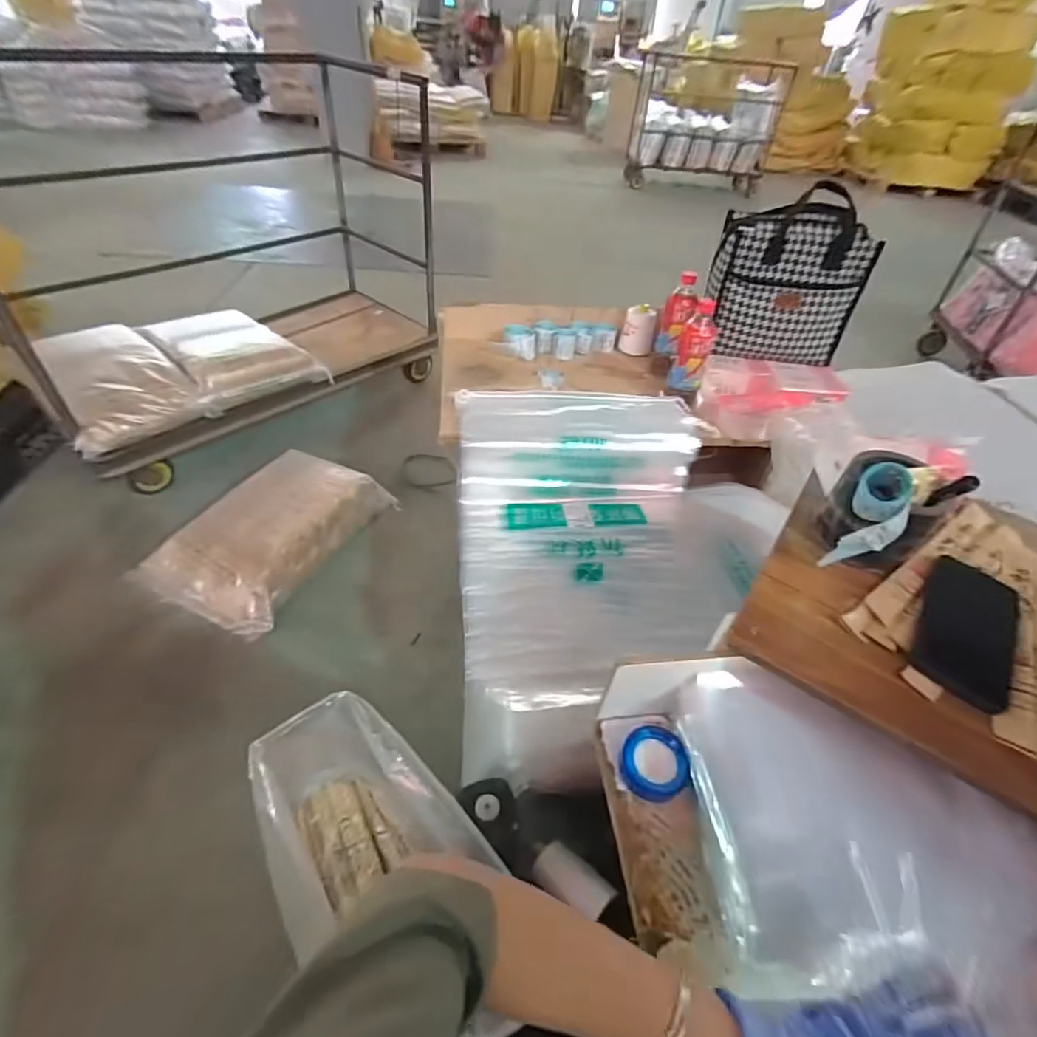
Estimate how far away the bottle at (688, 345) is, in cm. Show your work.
Edge pixels: (710, 298), (679, 392)
Actual size ≈ 19.5 cm
Size in pixels = √((710 − 679)² + (392 − 298)²) = 99 px
Focal length ≈ 520 px
Distance from the camera = focal length × actual size ÷ size in pixels = 520 × 19.5 ÷ 99 = 102.4 cm
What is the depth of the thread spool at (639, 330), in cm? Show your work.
Edge pixels: (642, 304), (633, 357)
Actual size ≈ 13.1 cm
Size in pixels = √((642 − 633)² + (357 − 304)²) = 54 px
Distance from the camera = focal length × actual size ÷ size in pixels = 520 × 13.1 ÷ 54 = 126.1 cm
